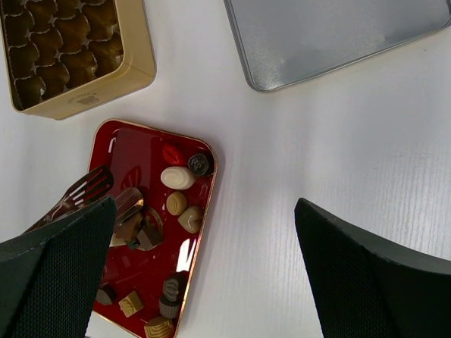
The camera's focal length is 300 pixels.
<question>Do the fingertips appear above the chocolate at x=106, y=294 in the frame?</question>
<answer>yes</answer>
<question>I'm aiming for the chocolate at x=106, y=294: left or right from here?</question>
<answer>left</answer>
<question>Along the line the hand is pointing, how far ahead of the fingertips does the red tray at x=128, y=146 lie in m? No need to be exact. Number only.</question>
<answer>0.17</answer>
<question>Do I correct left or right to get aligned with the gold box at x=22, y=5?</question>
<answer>left</answer>
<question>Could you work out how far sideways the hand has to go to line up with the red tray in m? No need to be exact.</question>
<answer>left: 0.10</answer>
